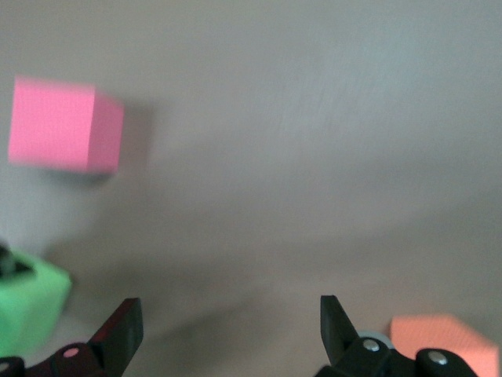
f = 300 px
### Ranked by vertical place in the image, with rank 1 nearest the top edge, which of the green block at 34,294 or the pink block at 67,125 has the lower-numbered rank?
the pink block

### Turn this photo upside down. Is the green block at 34,294 then to the left or right of the gripper?
right

